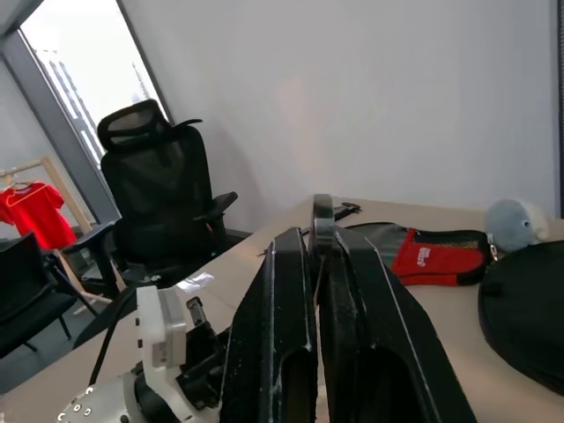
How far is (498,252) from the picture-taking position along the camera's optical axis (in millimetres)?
464

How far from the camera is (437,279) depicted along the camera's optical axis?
46.8cm

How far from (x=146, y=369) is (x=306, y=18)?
3.104ft

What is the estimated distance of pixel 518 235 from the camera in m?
0.44

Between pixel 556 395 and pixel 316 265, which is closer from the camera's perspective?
pixel 316 265

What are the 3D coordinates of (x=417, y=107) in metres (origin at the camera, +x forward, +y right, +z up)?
(0.822, 0.334, 0.248)

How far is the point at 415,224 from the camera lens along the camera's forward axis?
62.0 cm

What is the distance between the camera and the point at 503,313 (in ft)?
1.20

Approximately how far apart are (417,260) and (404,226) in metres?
0.14

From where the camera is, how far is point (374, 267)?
7.2 cm

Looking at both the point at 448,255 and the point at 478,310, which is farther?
the point at 448,255

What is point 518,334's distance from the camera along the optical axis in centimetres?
33.9

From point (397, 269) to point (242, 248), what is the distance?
1.255ft

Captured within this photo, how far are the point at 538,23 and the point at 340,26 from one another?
1.370 feet

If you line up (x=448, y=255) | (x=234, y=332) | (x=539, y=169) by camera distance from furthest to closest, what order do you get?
(x=539, y=169)
(x=448, y=255)
(x=234, y=332)

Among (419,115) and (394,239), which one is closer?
(394,239)

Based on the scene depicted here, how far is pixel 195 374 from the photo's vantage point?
0.22 meters

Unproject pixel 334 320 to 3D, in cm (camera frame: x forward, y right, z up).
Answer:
(6.3, 1.0, -2.0)

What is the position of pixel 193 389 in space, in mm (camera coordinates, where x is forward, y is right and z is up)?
(214, -53, -112)

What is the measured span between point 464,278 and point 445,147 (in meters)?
0.47

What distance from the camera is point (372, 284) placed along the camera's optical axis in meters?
0.07

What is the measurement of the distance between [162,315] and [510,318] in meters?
0.35

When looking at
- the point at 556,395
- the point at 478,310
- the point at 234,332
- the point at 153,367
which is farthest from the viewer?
the point at 478,310
